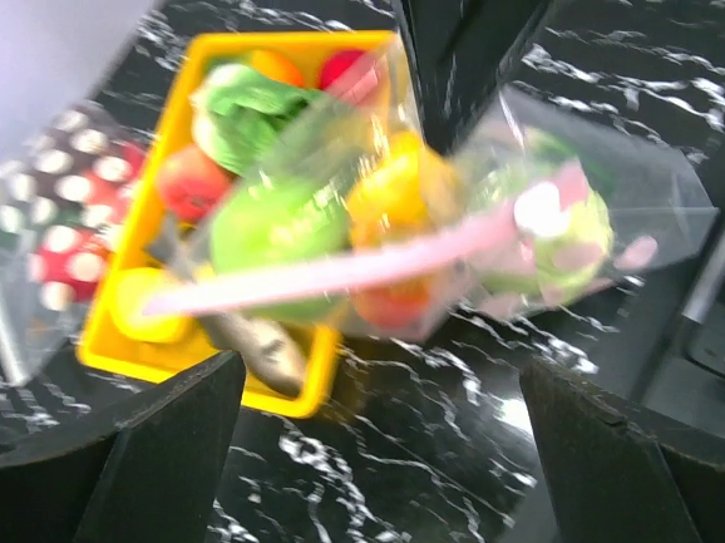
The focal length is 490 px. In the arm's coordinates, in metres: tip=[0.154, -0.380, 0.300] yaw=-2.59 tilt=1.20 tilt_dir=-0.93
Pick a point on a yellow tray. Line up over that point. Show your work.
Yellow tray: at (104, 350)
Going straight down, the gripper lands at: (467, 435)
Gap right in the image ≈ -0.331 m
Gap up in the image ≈ 0.075 m
Image right, in the arm's axes = (cos(yaw), sin(yaw)) = (cos(-2.59), sin(-2.59)) = (-0.852, -0.524)
Image up, in the arm's axes = (-sin(yaw), cos(yaw)) = (0.524, -0.852)
Move = gap right · image right + gap up · image up = -0.331 · (-0.852, -0.524) + 0.075 · (0.524, -0.852) = (0.321, 0.110) m
Target = tip + move = (0.154, -0.380) + (0.321, 0.110) = (0.475, -0.270) m
Length of the move = √(0.321² + 0.110²) = 0.339 m
Lined up already (within 0.02 m)? 0.339 ≥ 0.02, so no
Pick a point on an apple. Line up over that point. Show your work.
Apple: at (191, 184)
Going straight down, the gripper lands at: (467, 435)
Gap right in the image ≈ -0.247 m
Gap up in the image ≈ 0.230 m
Image right, in the arm's axes = (cos(yaw), sin(yaw)) = (cos(-2.59), sin(-2.59)) = (-0.852, -0.524)
Image up, in the arm's axes = (-sin(yaw), cos(yaw)) = (0.524, -0.852)
Move = gap right · image right + gap up · image up = -0.247 · (-0.852, -0.524) + 0.230 · (0.524, -0.852) = (0.331, -0.067) m
Target = tip + move = (0.154, -0.380) + (0.331, -0.067) = (0.485, -0.447) m
Length of the move = √(0.331² + (-0.067)²) = 0.338 m
Lined up already (within 0.02 m)? 0.338 ≥ 0.02, so no
